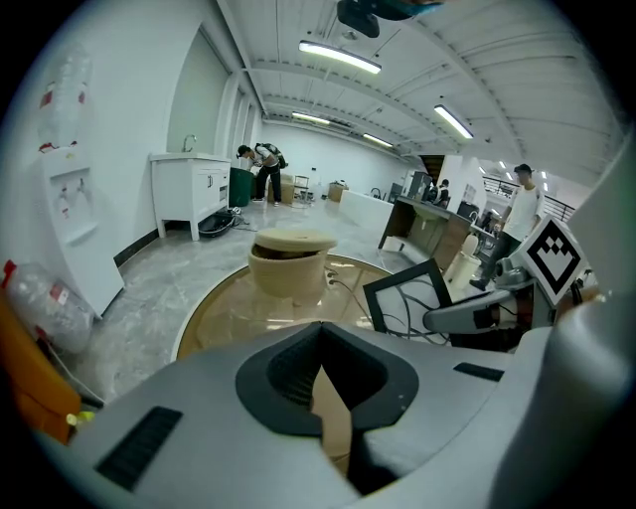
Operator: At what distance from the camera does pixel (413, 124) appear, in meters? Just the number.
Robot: 3.09
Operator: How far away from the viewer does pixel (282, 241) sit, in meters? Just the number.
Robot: 0.28
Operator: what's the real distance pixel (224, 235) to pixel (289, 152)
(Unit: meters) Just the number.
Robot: 4.97
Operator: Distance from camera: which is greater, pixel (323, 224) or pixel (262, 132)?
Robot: pixel (262, 132)
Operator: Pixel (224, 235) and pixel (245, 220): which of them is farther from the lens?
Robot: pixel (245, 220)
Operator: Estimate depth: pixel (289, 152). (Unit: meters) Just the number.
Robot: 5.00
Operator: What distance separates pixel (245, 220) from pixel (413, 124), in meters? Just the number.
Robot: 5.01
